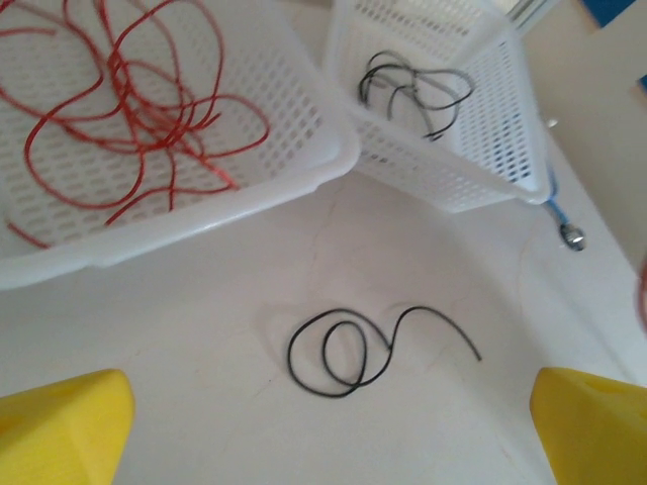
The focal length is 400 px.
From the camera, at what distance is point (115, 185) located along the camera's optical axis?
11.97 inches

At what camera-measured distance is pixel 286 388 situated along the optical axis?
0.996ft

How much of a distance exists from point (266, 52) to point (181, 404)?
0.28 m

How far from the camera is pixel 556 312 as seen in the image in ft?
1.61

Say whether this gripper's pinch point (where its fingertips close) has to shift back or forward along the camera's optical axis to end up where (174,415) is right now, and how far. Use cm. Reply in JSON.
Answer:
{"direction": "forward", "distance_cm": 16.9}

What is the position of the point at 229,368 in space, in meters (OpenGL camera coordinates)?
(-0.069, -0.093, -0.292)

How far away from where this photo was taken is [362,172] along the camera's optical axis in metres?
0.43

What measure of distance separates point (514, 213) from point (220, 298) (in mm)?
418

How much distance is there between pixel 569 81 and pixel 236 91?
2.149 ft

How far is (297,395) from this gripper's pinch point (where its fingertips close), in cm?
22.9

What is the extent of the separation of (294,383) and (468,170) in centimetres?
23.6

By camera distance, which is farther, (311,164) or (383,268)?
(383,268)

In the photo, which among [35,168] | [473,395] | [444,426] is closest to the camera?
[35,168]

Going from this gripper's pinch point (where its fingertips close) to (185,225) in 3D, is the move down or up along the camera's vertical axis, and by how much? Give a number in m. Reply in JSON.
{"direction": "up", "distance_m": 0.043}

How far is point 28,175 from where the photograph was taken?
0.915 feet

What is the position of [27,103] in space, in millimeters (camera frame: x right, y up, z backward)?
(-226, 105, -300)

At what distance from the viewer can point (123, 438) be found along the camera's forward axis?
92 mm

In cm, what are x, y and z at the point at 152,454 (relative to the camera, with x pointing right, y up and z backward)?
(-10.9, -13.4, -24.9)

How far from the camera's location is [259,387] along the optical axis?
295 mm

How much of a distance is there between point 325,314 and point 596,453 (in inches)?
10.87

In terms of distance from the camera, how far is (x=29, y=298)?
0.25m

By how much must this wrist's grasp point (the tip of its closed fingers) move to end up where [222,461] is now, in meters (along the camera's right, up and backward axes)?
(-0.069, -0.112, -0.171)

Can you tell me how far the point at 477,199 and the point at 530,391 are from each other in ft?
0.69

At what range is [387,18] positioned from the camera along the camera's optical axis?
575mm

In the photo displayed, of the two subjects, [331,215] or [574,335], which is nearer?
[331,215]

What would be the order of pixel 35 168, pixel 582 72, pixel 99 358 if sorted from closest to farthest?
pixel 99 358 < pixel 35 168 < pixel 582 72
